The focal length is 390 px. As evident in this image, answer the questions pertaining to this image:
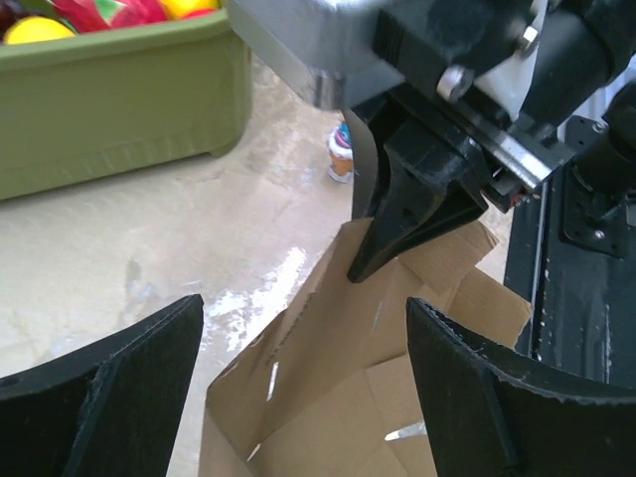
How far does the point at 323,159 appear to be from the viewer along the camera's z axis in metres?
0.432

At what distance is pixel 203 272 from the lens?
354 mm

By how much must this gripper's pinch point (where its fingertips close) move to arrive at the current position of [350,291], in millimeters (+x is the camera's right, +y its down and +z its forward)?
(23, 5, 78)

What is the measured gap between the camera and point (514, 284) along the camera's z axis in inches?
15.25

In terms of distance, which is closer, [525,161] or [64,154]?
[525,161]

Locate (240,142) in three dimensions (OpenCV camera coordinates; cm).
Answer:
(-9.3, -11.0, 42.9)

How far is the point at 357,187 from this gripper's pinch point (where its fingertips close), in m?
0.060

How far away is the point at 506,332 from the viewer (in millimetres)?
254

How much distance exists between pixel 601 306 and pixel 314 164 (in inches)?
12.81

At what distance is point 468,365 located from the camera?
0.087 m

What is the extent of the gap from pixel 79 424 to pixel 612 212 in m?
0.517

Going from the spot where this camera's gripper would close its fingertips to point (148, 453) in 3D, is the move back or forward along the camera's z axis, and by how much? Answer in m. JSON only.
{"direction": "back", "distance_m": 0.046}

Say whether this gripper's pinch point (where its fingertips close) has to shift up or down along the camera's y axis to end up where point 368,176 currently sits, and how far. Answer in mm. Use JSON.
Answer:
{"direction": "up", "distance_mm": 51}

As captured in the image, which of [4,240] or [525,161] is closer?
[525,161]

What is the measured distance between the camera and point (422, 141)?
11.5 cm

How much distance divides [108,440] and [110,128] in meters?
0.298

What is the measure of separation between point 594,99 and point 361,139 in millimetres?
539

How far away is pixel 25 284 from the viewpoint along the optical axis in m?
0.330

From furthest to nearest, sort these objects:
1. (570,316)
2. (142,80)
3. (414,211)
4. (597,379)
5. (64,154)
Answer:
(570,316) → (597,379) → (64,154) → (142,80) → (414,211)

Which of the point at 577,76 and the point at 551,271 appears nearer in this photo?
the point at 577,76

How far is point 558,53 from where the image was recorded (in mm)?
120

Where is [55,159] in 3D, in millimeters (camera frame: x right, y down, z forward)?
(-226, -69, 322)

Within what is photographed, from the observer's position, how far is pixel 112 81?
10.92 inches

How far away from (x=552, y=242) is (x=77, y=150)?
1.531 ft

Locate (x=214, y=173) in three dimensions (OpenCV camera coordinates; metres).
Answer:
(-0.116, -0.072, 0.406)

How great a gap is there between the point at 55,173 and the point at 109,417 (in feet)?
1.091

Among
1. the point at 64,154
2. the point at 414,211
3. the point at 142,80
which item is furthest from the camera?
the point at 64,154
